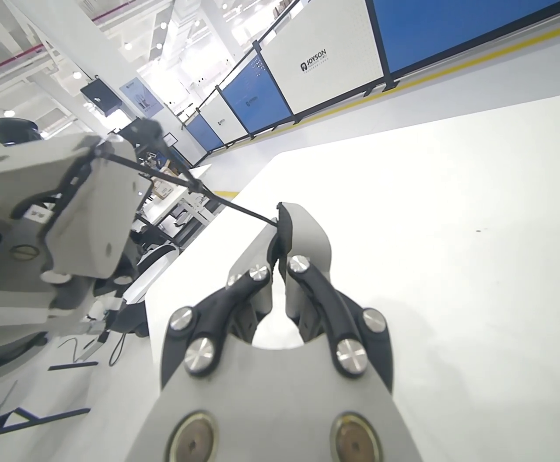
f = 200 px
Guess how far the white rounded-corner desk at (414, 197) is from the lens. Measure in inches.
10.2 in.
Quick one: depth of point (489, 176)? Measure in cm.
22.1 cm.
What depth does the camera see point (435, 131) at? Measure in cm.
31.7 cm.
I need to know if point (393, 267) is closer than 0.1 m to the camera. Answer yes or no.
No.
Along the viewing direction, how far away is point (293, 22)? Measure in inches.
81.9 in.
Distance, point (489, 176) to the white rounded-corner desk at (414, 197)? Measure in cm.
7.5 cm.
